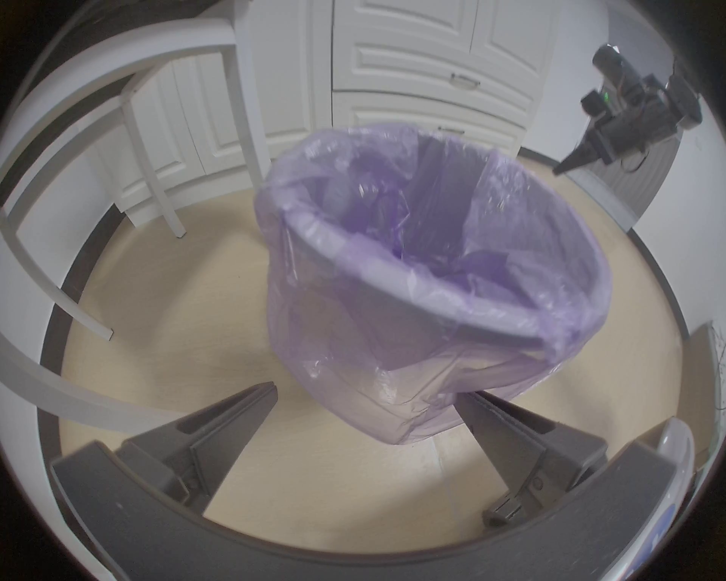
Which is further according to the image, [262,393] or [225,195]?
[225,195]

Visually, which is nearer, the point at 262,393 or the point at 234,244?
the point at 262,393

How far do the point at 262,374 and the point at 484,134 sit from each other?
96.6 cm

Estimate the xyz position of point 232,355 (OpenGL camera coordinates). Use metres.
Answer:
(-0.204, -0.100, -0.263)

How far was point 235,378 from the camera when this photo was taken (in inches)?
9.64

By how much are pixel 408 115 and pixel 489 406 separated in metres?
0.710

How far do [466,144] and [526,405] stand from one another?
1.256 ft

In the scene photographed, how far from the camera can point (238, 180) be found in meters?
0.507

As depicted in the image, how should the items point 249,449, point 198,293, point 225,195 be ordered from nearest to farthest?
point 249,449
point 198,293
point 225,195

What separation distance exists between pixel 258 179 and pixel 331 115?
1.277 ft

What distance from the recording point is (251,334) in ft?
0.936

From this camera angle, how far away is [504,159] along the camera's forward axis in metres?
0.156

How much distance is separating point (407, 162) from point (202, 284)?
420 millimetres

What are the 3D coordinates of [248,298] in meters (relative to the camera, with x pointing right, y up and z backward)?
(-0.204, -0.012, -0.321)

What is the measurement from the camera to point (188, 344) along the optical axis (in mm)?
264

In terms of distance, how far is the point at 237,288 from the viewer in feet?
1.087

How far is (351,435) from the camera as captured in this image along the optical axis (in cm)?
21.8

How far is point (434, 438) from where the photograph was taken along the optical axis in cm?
21.5

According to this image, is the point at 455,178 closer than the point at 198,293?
Yes

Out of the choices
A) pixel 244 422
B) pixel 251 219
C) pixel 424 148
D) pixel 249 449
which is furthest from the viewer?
pixel 251 219

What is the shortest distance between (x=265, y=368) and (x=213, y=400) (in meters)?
0.098

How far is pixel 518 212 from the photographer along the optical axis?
0.526ft

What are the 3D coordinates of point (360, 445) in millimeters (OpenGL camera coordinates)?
(-3, -197, -211)
